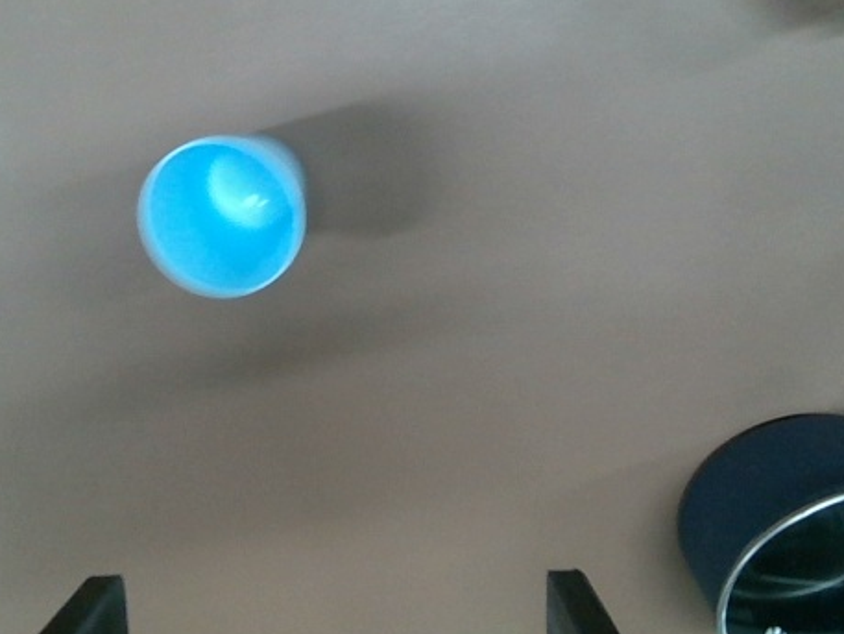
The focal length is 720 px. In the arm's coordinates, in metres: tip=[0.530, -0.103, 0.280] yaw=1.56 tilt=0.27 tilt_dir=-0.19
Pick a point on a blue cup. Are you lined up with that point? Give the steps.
Blue cup: at (220, 215)
Where the gripper would land: (386, 243)
Gap right in the picture ≈ -0.094 m
Gap up in the picture ≈ 0.020 m
Picture right, in the arm's axes = (cos(yaw), sin(yaw)) = (cos(1.56), sin(1.56)) = (0.011, 1.000)
Picture up, in the arm's axes = (-sin(yaw), cos(yaw)) = (-1.000, 0.011)
Move = gap right × picture right + gap up × picture up = -0.094 × (0.011, 1.000) + 0.020 × (-1.000, 0.011) = (-0.021, -0.094) m
Goal = tip + move = (0.530, -0.103) + (-0.021, -0.094) = (0.509, -0.197) m
Distance to move = √((-0.021)² + (-0.094)²) = 0.096 m
Lined up (within 0.02 m)? 0.096 ≥ 0.02, so no
